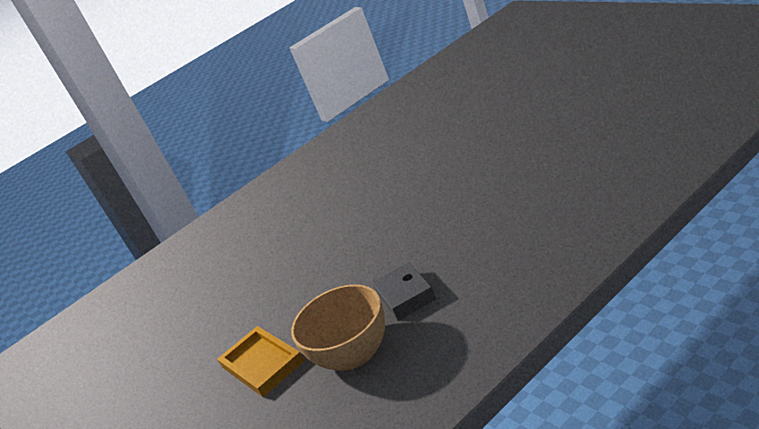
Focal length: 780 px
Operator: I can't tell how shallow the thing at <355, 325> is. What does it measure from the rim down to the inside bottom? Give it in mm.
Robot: 49 millimetres
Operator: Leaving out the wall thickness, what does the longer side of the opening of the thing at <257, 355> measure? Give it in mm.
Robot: 81 millimetres
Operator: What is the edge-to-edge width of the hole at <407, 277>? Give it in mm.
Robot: 13 millimetres
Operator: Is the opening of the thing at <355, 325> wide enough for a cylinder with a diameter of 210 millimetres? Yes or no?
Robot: no
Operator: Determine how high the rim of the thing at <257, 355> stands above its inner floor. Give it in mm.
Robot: 8 millimetres
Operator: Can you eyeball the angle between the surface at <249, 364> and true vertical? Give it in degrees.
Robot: 90 deg
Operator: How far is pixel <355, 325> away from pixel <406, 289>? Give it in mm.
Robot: 72 millimetres
